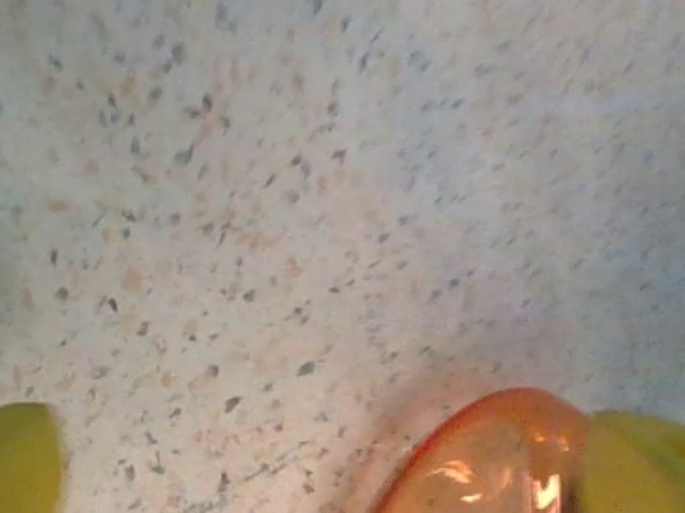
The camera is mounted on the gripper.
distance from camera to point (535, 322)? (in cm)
In camera coordinates, point (535, 322) has a depth of 21.7 cm.
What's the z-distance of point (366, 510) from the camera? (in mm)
The distance from the camera to point (366, 510) is 177 mm.
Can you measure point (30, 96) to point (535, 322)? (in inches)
The distance from point (30, 96) to point (535, 322) is 6.3 in.
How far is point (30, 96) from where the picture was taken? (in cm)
In this image, the depth of point (30, 96) is roughly 10.2 cm.
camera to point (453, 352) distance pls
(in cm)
Measured from the camera, point (453, 352) is 19.1 cm away.
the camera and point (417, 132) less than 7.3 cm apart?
no
